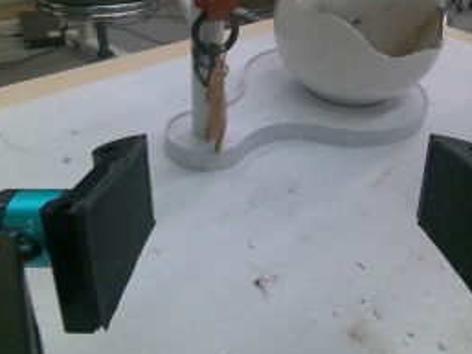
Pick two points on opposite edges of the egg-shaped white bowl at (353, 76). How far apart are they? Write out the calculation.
Physical size ≈ 12.3 cm
Edge pixels: (280, 1), (424, 74)
Size in the image = √((424 − 280)² + (74 − 1)²) = 161 px
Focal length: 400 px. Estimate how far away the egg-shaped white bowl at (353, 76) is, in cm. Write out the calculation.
Depth = focal length × physical size ÷ size in the image = 400 × 12.3 ÷ 161 = 30.6 cm
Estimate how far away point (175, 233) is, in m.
0.224
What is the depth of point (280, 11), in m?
0.313
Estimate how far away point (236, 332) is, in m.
0.180
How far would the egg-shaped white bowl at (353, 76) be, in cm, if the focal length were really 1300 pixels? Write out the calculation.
Depth = focal length × physical size ÷ size in the image = 1300 × 12.3 ÷ 161 = 99.3 cm
